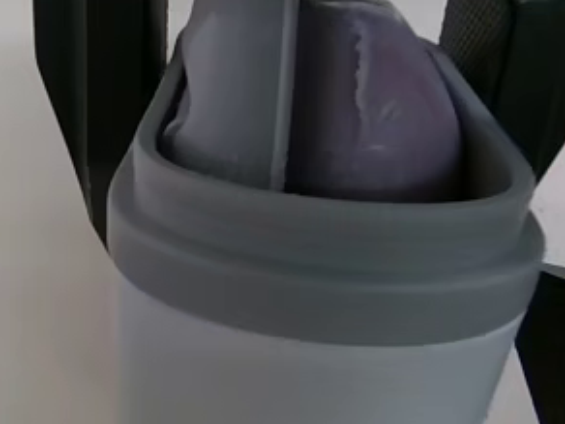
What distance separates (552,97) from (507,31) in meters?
0.012

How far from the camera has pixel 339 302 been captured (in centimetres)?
6.7

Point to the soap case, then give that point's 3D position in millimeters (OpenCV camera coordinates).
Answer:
(320,417), at (3, 19, 72)

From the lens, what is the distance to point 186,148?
0.244 feet

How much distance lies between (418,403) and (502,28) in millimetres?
51

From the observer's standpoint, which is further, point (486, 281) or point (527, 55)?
point (527, 55)

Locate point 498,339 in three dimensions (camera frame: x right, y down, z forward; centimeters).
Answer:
(2.1, 1.3, 7.8)

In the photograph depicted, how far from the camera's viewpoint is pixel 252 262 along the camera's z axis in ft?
0.218

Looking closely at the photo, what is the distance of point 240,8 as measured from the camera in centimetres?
7.4

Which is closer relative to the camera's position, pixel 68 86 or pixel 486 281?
pixel 486 281

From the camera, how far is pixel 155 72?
0.348 ft

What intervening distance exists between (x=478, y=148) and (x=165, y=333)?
0.039m

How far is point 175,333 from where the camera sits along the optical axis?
2.79 inches

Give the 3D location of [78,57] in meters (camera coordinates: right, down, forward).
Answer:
(-0.027, -0.021, 0.100)

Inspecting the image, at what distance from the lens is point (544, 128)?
0.354 feet

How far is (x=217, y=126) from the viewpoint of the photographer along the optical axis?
74 mm
